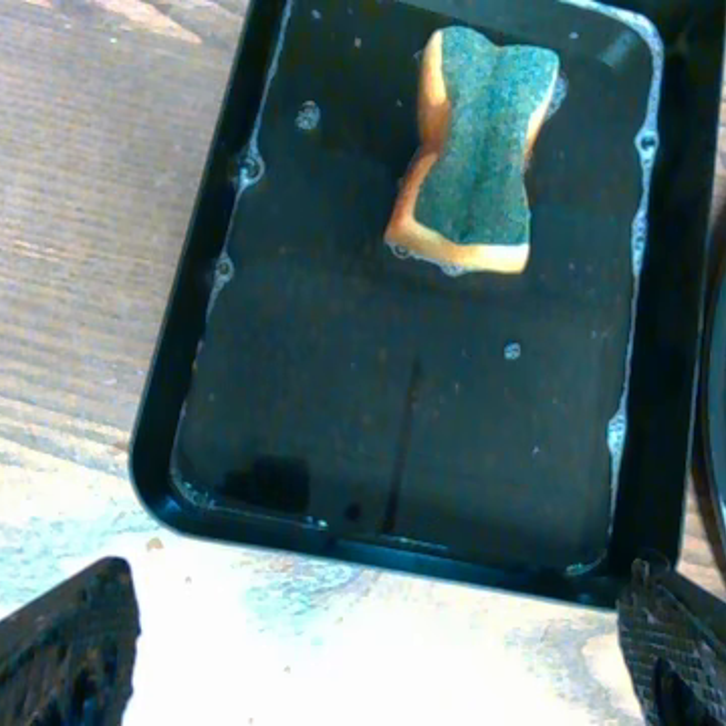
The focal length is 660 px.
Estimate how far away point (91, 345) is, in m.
0.240
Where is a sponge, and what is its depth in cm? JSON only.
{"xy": [462, 214], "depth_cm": 24.4}
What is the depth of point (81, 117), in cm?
25.5
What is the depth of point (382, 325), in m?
0.258
